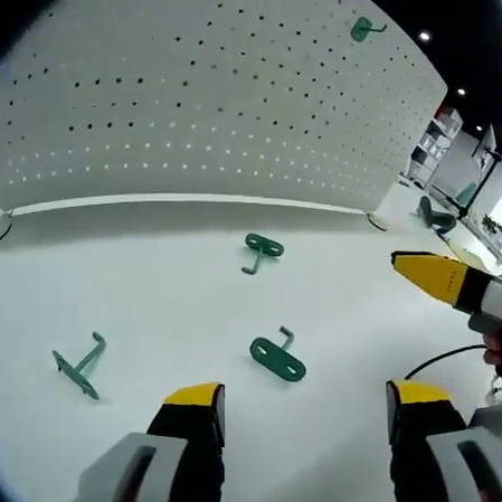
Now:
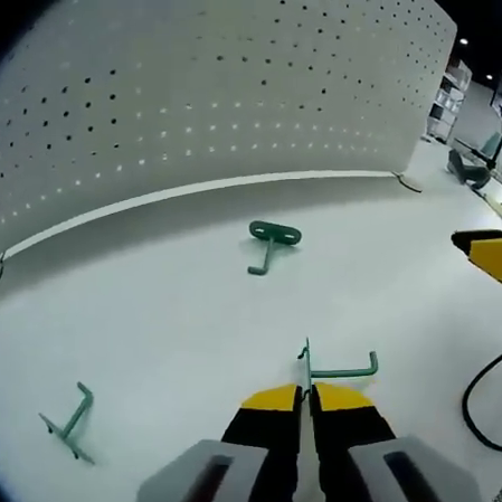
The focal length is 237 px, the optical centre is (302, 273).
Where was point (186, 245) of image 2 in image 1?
[190, 242]
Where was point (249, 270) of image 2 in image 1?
[243, 269]
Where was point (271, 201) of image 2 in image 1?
[259, 220]
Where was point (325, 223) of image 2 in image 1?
[301, 244]
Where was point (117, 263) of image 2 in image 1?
[130, 245]
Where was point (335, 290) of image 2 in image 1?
[305, 295]
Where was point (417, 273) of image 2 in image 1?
[371, 293]
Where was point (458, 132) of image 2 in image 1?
[437, 179]
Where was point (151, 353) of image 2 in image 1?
[158, 319]
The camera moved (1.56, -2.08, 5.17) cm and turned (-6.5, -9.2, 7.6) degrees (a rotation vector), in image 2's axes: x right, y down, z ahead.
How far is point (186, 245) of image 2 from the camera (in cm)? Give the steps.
Same point in image 1: (190, 242)
Lens distortion: too large to triangulate
Estimated depth ~ 18.4 cm
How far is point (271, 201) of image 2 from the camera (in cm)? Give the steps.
Same point in image 1: (259, 220)
Lens distortion: small
Corrected for the turn = (259, 220) rotated by (6.5, 9.2, -7.6) degrees = (288, 196)
Parallax in x = 288 - 271 = 17 px
Pixels from centre = 288 - 302 = -14 px
Depth = (focal length * move right - pixels from centre * move ahead) / parallax = (237 * 1.56 - (-14) * 5.17) / 17 = (369.72 - (-72.38)) / 17 = 442.1 / 17 = 26.0 cm
